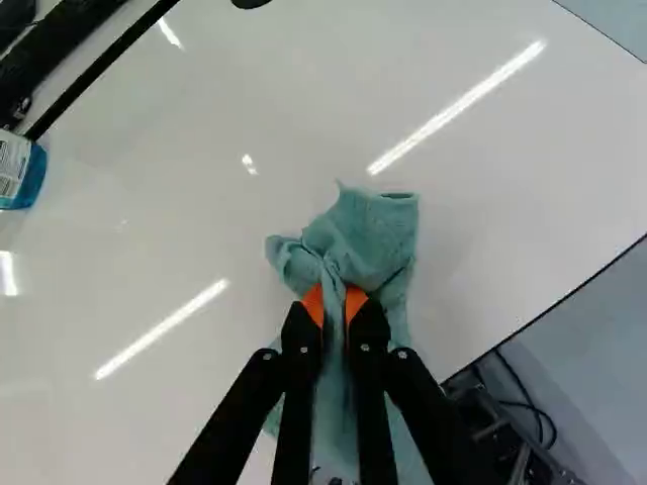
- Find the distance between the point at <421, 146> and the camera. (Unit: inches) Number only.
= 9.0
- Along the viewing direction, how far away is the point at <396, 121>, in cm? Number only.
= 23.8
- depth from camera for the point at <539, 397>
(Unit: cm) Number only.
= 78.9
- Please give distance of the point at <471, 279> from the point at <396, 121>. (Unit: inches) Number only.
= 6.5
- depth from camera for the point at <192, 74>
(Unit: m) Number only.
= 0.314
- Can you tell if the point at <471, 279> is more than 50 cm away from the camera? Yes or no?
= no
